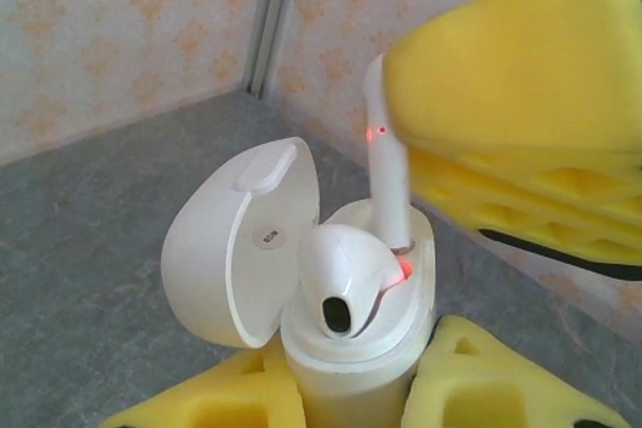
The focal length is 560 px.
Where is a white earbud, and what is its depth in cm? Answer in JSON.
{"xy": [348, 267], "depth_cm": 7.2}
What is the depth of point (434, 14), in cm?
72.4
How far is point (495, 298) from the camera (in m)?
0.651
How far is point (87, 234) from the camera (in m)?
0.561
